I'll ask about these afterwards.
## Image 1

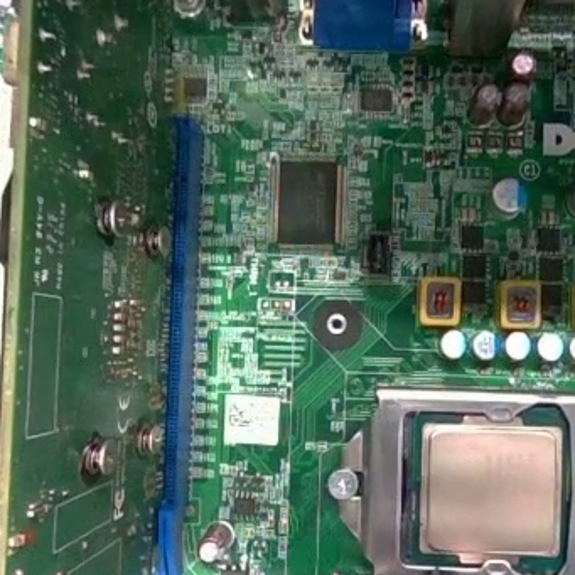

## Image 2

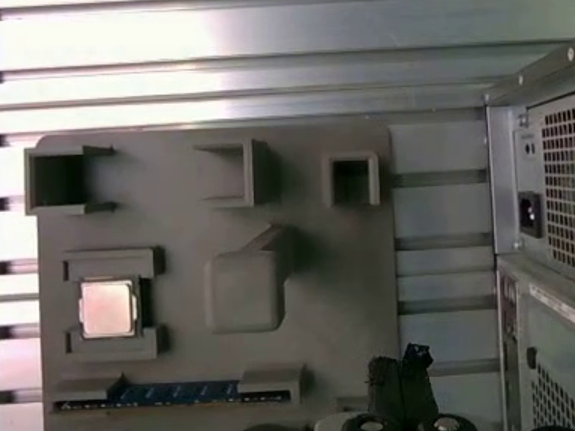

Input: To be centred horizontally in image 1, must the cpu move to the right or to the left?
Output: left
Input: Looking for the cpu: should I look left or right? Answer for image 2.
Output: left
